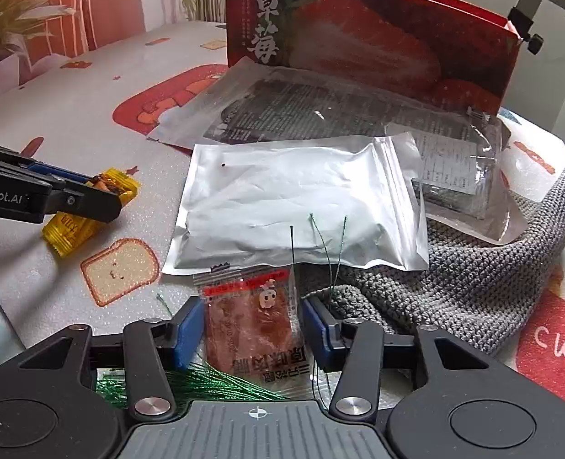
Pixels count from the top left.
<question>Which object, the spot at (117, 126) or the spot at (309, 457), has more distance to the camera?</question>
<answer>The spot at (117, 126).</answer>
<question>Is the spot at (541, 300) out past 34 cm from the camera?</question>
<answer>No.</answer>
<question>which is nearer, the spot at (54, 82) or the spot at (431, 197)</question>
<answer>The spot at (431, 197).</answer>
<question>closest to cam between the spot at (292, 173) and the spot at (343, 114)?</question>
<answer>The spot at (292, 173).</answer>
